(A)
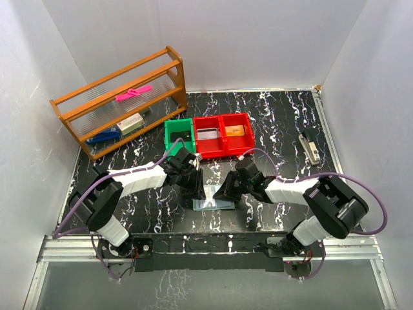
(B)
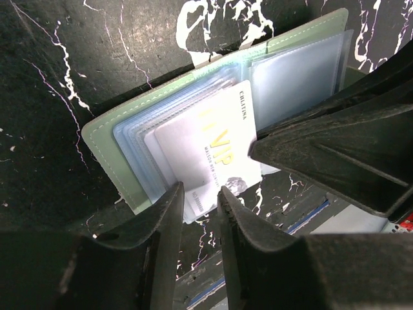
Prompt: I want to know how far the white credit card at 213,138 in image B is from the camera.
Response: The depth is 139 mm.

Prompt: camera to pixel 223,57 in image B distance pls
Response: Estimated at 129 mm.

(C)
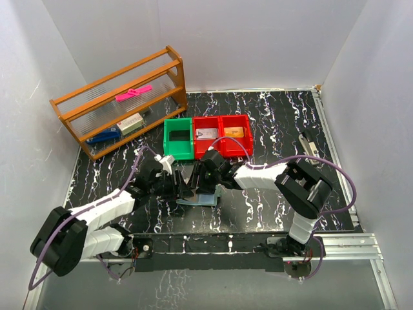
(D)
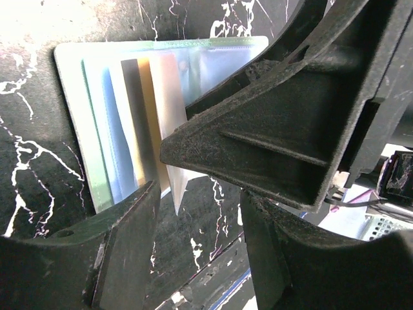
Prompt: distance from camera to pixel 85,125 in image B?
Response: About 111 mm from the camera.

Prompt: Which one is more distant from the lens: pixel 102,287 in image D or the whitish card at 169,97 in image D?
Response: the whitish card at 169,97 in image D

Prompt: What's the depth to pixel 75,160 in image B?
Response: Looks like 119 mm.

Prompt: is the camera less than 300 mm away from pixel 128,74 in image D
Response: yep

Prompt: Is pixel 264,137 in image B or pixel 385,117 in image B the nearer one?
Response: Pixel 385,117 in image B, by the look of it.

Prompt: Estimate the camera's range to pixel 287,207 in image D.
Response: 356 mm or so.

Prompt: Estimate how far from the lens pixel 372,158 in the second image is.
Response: 129 mm.

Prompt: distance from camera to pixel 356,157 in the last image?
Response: I'd estimate 114 mm.

